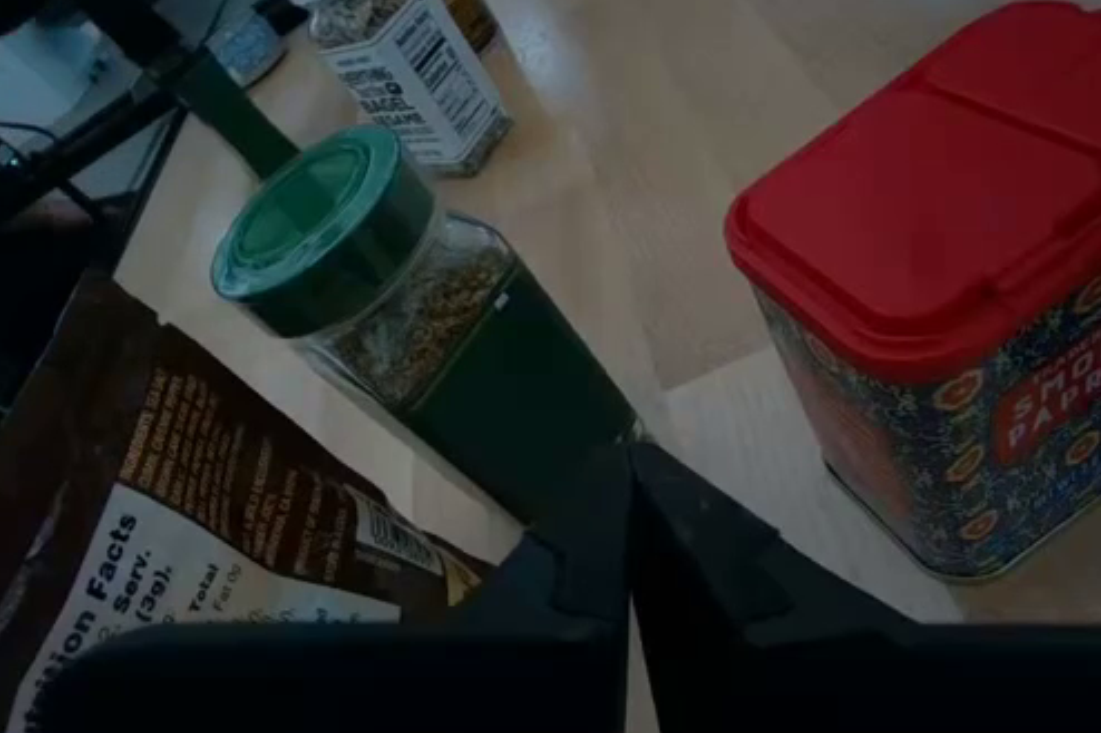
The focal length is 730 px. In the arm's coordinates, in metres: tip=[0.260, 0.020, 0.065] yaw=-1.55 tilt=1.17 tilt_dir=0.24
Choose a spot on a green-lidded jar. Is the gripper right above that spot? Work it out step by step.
Green-lidded jar: at (382, 279)
Going straight down, the gripper lands at: (759, 637)
Gap right in the image ≈ -0.034 m
Gap up in the image ≈ 0.036 m
Image right, in the arm's axes = (cos(yaw), sin(yaw)) = (cos(-1.55), sin(-1.55)) = (0.021, -1.000)
Image up, in the arm's axes = (-sin(yaw), cos(yaw)) = (1.000, 0.021)
Move = gap right × image right + gap up × image up = -0.034 × (0.021, -1.000) + 0.036 × (1.000, 0.021) = (0.035, 0.035) m
New position = tip + move = (0.260, 0.020) + (0.035, 0.035) = (0.295, 0.055) m
Length of the move = √(0.035² + 0.035²) = 0.049 m
Lined up (within 0.02 m)? 0.049 ≥ 0.02, so no
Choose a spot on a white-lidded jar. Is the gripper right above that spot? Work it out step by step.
White-lidded jar: at (397, 50)
Going straight down, the gripper lands at: (759, 637)
Gap right in the image ≈ -0.084 m
Gap up in the image ≈ 0.224 m
Image right, in the arm's axes = (cos(yaw), sin(yaw)) = (cos(-1.55), sin(-1.55)) = (0.021, -1.000)
Image up, in the arm's axes = (-sin(yaw), cos(yaw)) = (1.000, 0.021)
Move = gap right × image right + gap up × image up = -0.084 × (0.021, -1.000) + 0.224 × (1.000, 0.021) = (0.222, 0.089) m
New position = tip + move = (0.260, 0.020) + (0.222, 0.089) = (0.482, 0.109) m
Length of the move = √(0.222² + 0.089²) = 0.239 m
Lined up (within 0.02 m)? 0.239 ≥ 0.02, so no
